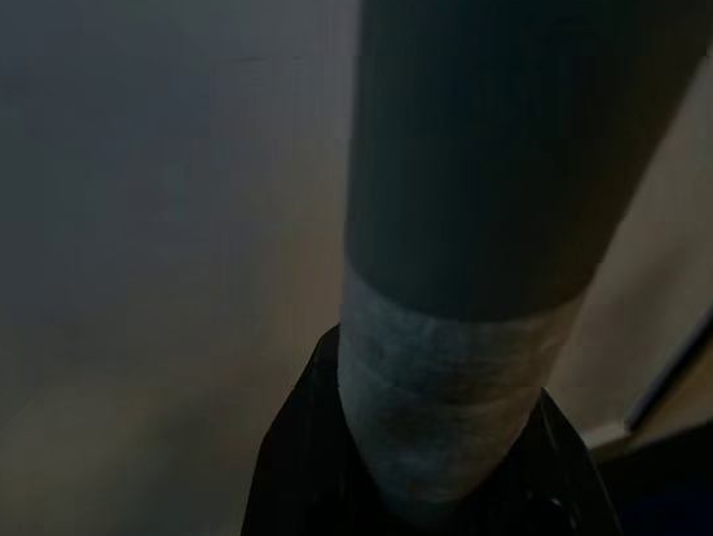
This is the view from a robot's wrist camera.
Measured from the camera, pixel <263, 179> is 234 mm away.
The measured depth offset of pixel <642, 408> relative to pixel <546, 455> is 509 mm.
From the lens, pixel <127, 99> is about 197 mm away.
